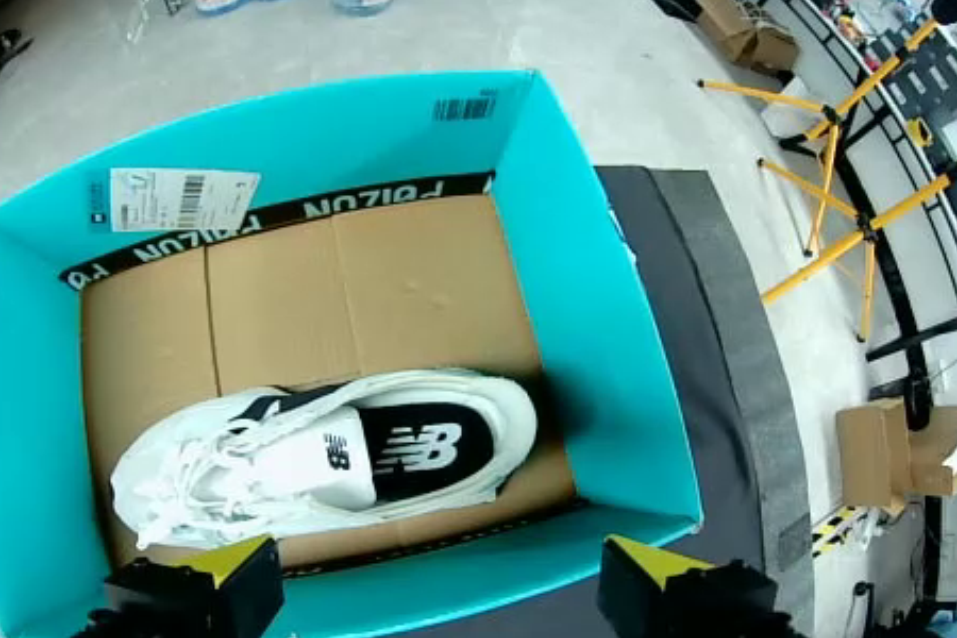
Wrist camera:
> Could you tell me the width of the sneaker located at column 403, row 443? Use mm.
75 mm
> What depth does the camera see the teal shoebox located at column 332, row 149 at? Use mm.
267 mm
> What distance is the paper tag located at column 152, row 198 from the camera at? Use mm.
247 mm
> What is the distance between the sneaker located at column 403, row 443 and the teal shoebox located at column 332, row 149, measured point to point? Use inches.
7.9 in
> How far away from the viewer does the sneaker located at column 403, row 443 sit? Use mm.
279 mm
